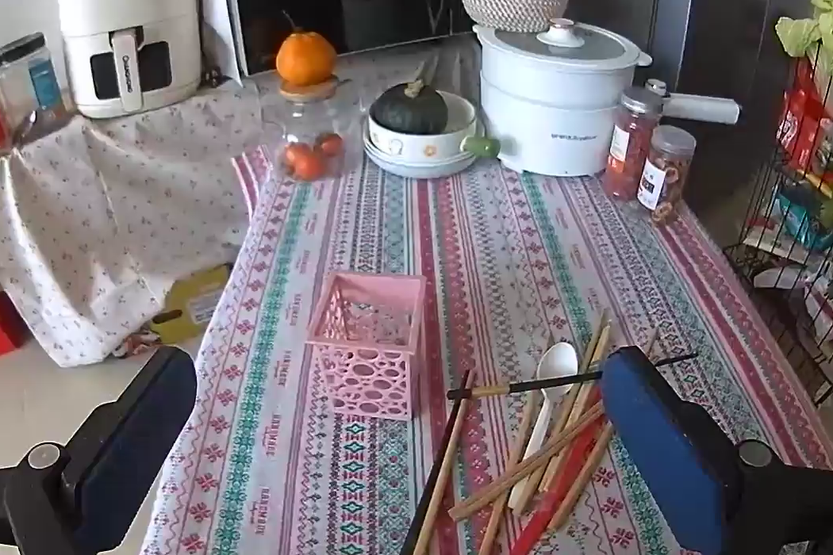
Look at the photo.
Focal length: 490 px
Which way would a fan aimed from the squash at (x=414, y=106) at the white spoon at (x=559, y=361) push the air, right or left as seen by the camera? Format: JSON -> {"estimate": "right"}
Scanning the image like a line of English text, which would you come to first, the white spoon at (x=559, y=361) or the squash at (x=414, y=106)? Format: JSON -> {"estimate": "the squash"}
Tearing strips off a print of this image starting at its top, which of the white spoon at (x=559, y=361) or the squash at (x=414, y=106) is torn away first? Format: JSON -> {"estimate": "the squash"}
